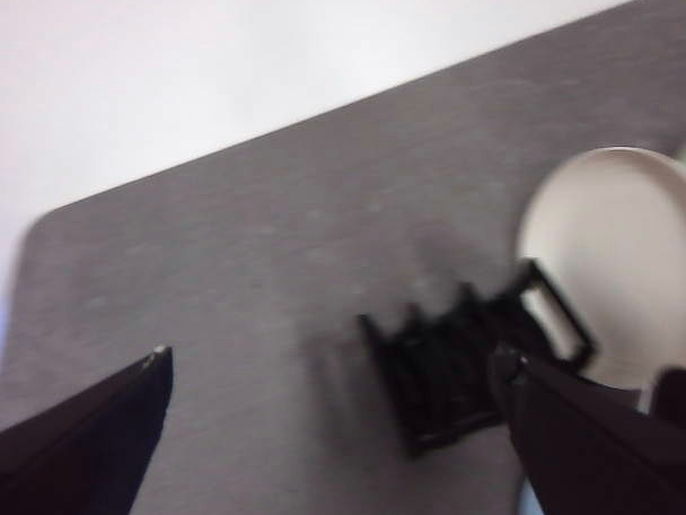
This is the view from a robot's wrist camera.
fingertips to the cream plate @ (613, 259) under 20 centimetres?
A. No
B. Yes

A

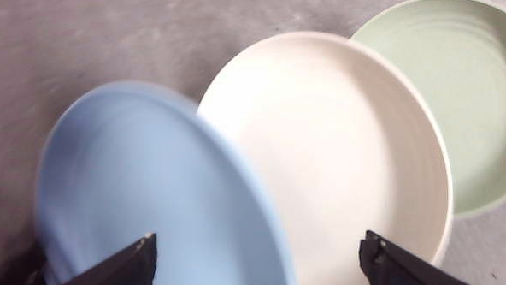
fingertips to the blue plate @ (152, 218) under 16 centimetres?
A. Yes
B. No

A

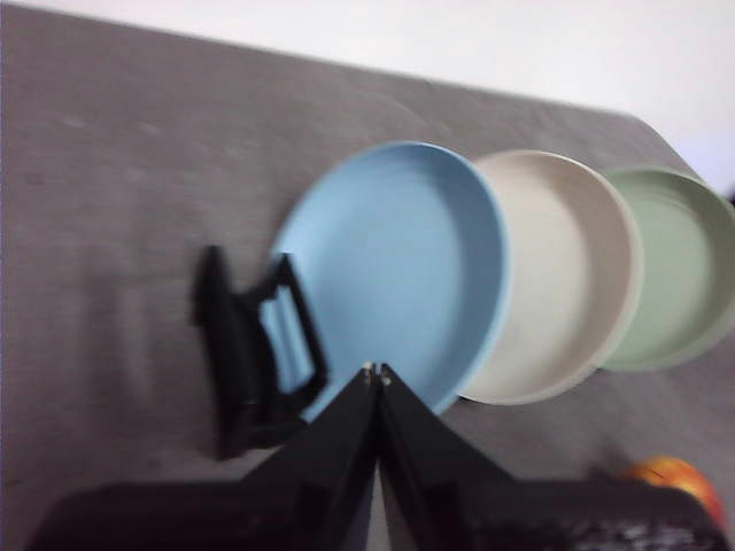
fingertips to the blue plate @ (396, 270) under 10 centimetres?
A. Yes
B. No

B

